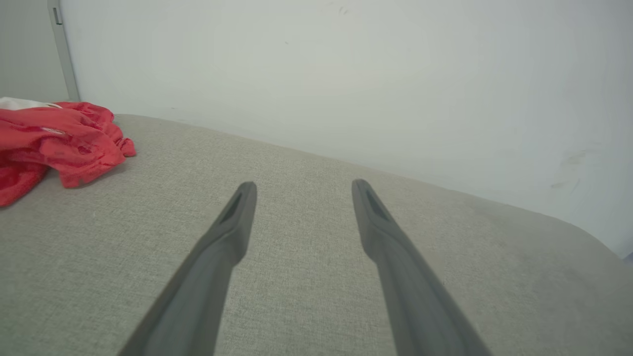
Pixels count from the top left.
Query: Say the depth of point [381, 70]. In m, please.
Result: 0.571 m
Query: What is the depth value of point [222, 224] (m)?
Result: 0.082 m
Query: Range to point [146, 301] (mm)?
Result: 184 mm
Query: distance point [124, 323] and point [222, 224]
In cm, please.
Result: 17.0 cm
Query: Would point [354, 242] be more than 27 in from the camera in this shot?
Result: no
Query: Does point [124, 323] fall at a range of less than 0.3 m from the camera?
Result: yes
